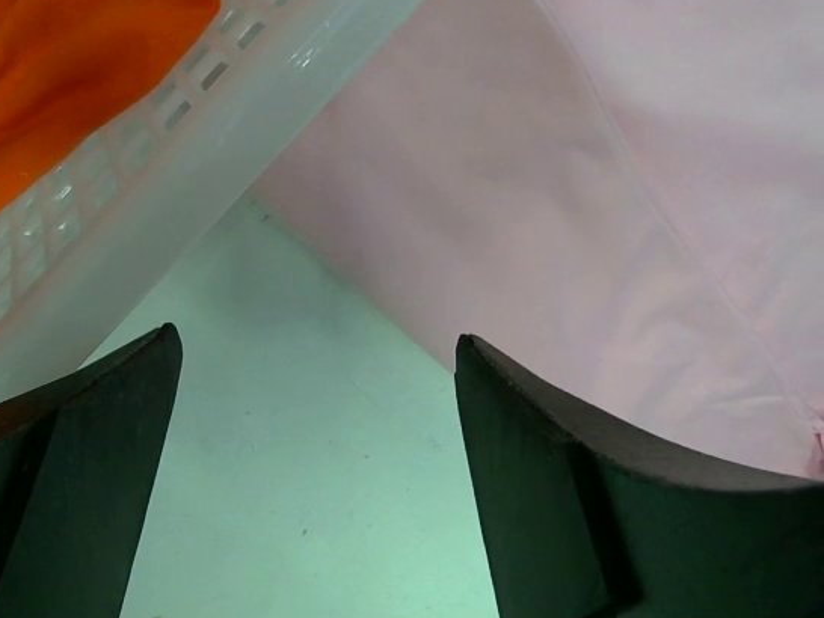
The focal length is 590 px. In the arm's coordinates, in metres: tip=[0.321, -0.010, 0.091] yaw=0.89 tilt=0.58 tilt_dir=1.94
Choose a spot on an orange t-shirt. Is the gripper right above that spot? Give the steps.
Orange t-shirt: pixel (14, 26)
Going straight down, the gripper lands at: (257, 242)
Gap right in the picture ≈ -0.060 m
Gap up in the picture ≈ 0.075 m
Picture right, in the arm's axes = (cos(yaw), sin(yaw)) = (cos(0.89), sin(0.89)) = (0.629, 0.777)
Picture up, in the arm's axes = (-sin(yaw), cos(yaw)) = (-0.777, 0.629)
Move = gap right × picture right + gap up × picture up = -0.060 × (0.629, 0.777) + 0.075 × (-0.777, 0.629) = (-0.096, 0.001) m
Target = tip + move = (0.321, -0.010) + (-0.096, 0.001) = (0.225, -0.009) m
Length of the move = √((-0.096)² + 0.001²) = 0.096 m
Lined up (within 0.02 m)? 0.096 ≥ 0.02, so no
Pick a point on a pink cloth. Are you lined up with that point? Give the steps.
Pink cloth: pixel (571, 172)
Going straight down, the gripper lands at: (257, 242)
Gap right in the picture ≈ 0.132 m
Gap up in the picture ≈ 0.020 m
Picture right, in the arm's axes = (cos(yaw), sin(yaw)) = (cos(0.89), sin(0.89)) = (0.629, 0.777)
Picture up, in the arm's axes = (-sin(yaw), cos(yaw)) = (-0.777, 0.629)
Move = gap right × picture right + gap up × picture up = 0.132 × (0.629, 0.777) + 0.020 × (-0.777, 0.629) = (0.067, 0.115) m
Target = tip + move = (0.321, -0.010) + (0.067, 0.115) = (0.388, 0.105) m
Length of the move = √(0.067² + 0.115²) = 0.133 m
Lined up (within 0.02 m)? 0.133 ≥ 0.02, so no
